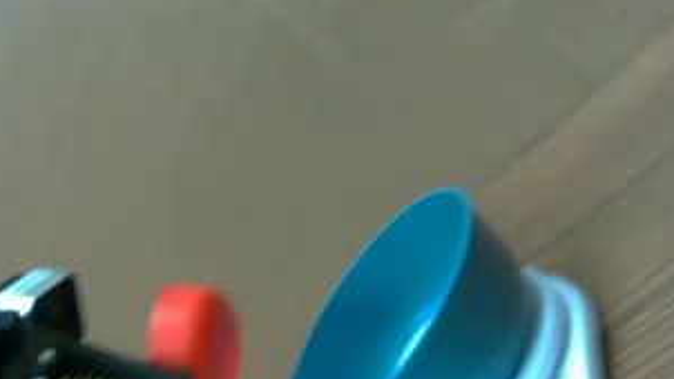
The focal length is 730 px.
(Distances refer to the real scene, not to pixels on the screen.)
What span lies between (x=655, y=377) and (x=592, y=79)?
1.073 feet

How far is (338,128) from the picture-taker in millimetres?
685

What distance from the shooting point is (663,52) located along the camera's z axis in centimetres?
52.8

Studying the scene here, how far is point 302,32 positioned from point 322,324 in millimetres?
280

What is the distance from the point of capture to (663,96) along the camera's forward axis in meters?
0.49

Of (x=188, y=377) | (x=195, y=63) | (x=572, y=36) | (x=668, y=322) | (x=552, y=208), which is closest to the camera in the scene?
(x=188, y=377)

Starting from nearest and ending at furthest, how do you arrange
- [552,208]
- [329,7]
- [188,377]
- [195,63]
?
[188,377] < [552,208] < [329,7] < [195,63]

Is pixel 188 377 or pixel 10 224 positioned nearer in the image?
pixel 188 377

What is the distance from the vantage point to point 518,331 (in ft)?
1.16

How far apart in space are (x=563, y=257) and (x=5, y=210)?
66.6 centimetres

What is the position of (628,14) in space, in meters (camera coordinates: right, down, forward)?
(0.227, -0.135, 0.561)

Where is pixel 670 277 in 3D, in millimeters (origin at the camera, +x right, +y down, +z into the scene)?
(174, 46, 365)

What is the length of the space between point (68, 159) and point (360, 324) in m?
0.46

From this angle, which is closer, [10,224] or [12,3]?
[12,3]

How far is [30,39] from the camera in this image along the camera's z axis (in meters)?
0.72

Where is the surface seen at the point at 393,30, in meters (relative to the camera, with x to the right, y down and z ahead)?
(0.049, -0.133, 0.618)

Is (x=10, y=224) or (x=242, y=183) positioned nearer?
(x=242, y=183)

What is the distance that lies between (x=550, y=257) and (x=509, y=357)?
15.3cm

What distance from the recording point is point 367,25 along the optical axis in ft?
2.04

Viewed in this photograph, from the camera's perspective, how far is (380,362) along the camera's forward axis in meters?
0.47

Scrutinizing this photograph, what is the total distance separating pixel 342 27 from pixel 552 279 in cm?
31.1

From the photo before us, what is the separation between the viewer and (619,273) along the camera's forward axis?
15.99 inches

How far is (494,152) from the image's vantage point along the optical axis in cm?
65.7
